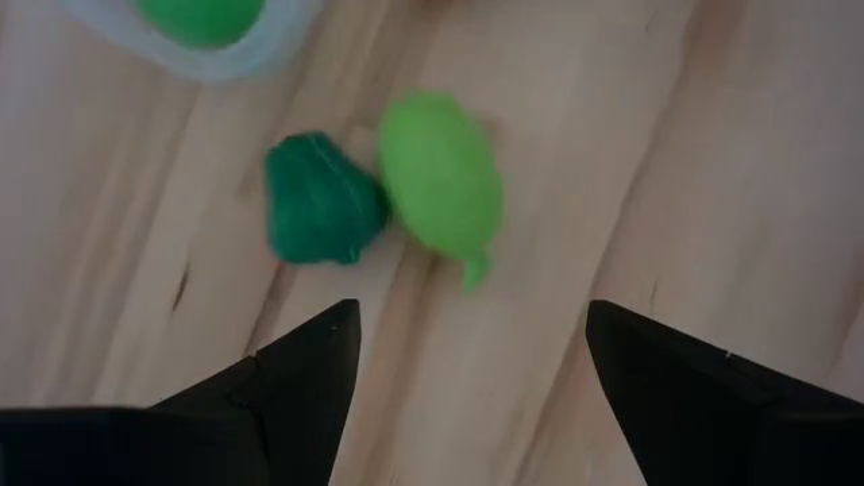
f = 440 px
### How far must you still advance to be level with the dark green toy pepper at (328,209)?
6.7 centimetres.

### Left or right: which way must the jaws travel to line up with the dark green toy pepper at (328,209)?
Left.

